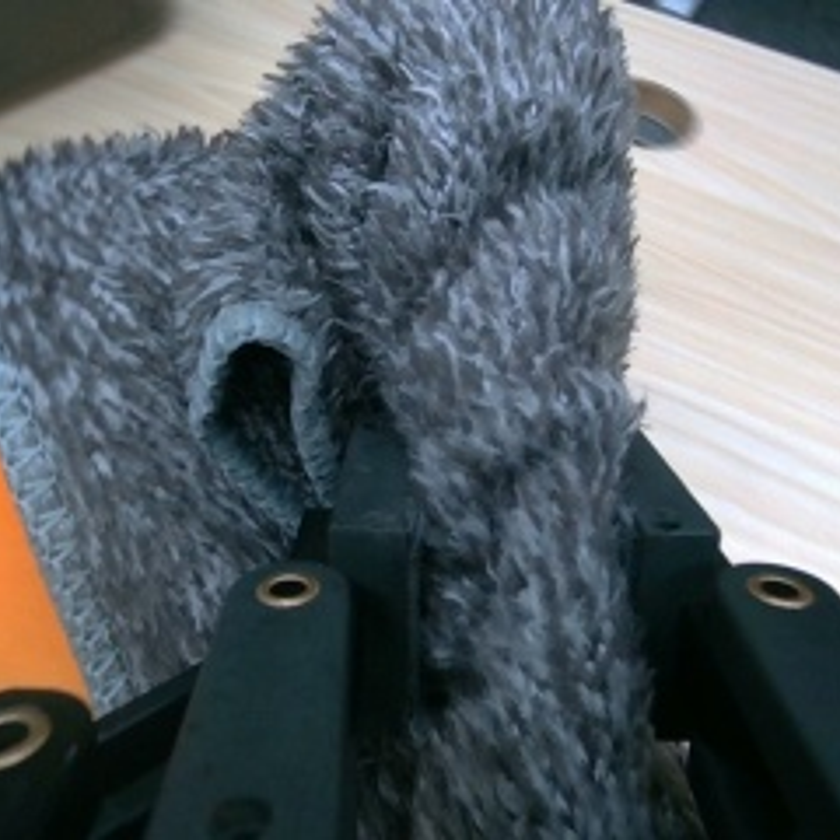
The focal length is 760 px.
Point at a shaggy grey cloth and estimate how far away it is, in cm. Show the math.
Location: (348, 260)
Endpoints: (2, 453), (634, 409)
Size in the image = √((634 - 2)² + (453 - 409)²) = 634 px
Real size ≈ 7.7 cm
Depth = focal length · real size / size in the image = 760 · 7.7 / 634 = 9.2 cm
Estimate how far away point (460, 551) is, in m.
0.078
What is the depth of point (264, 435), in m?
0.095
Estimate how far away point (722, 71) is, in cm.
36.1
